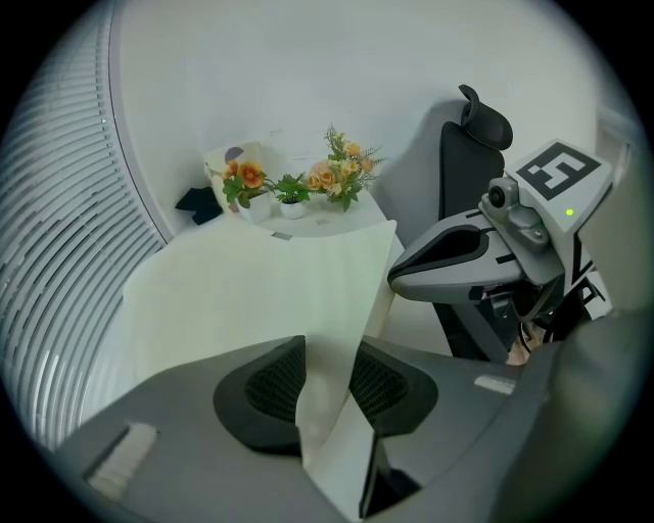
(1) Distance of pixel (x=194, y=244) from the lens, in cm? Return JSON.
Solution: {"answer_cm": 26.9}
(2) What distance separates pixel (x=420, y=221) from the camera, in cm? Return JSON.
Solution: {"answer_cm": 61.5}
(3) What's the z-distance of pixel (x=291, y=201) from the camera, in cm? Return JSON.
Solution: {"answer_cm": 33.2}
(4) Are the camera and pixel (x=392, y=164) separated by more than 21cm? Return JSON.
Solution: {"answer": true}
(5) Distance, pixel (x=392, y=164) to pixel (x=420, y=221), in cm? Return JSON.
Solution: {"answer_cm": 28.6}
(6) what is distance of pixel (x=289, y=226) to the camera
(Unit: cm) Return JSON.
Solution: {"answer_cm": 33.6}
